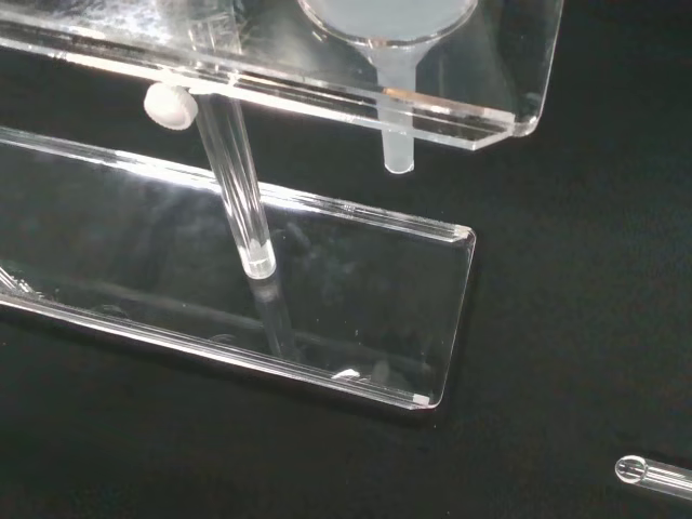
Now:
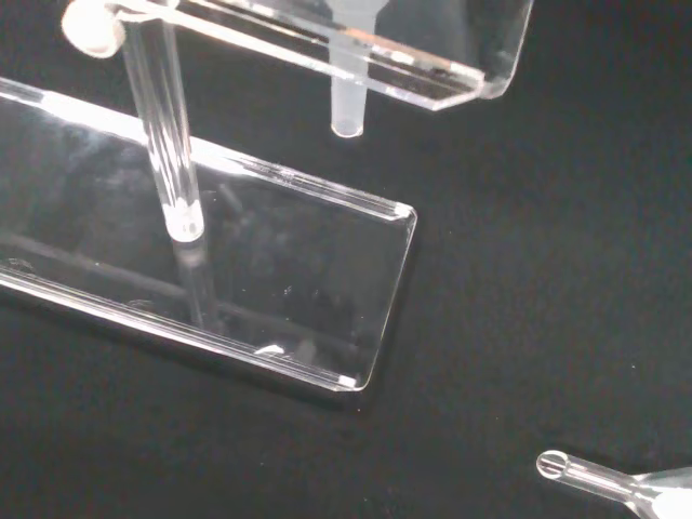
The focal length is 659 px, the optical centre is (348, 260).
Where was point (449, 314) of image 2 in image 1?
[515, 328]
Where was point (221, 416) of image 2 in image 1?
[305, 439]
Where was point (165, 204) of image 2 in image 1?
[241, 246]
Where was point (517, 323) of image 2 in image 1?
[585, 332]
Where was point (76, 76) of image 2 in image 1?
[151, 135]
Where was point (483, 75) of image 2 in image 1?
[514, 116]
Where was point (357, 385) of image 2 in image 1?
[431, 402]
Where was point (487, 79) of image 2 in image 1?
[517, 120]
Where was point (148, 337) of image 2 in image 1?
[233, 369]
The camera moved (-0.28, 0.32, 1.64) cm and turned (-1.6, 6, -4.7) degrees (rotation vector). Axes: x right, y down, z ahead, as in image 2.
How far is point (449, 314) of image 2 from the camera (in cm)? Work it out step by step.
Same point in image 1: (515, 328)
Lens distortion: small
With the camera's turn undone = (515, 328) rotated by (1.6, -6, 4.7) degrees = (438, 319)
Disparity in x = 438 − 449 = -11 px
Pixels from centre = 438 − 348 = 90 px
Depth = (focal length × move right − pixels from centre × move ahead) / disparity = (659 × (-0.28) − 90 × 1.64) / (-11) = (-184.52 − 147.6) / (-11) = -332.12 / (-11) = 30.2 cm
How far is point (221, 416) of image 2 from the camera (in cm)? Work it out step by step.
Same point in image 1: (305, 439)
Lens distortion: small
With the camera's turn undone = (305, 439) rotated by (1.6, -6, 4.7) degrees = (222, 415)
Disparity in x = 222 − 221 = 1 px, too small to triangulate
Depth by eye ≈ 26.6 cm
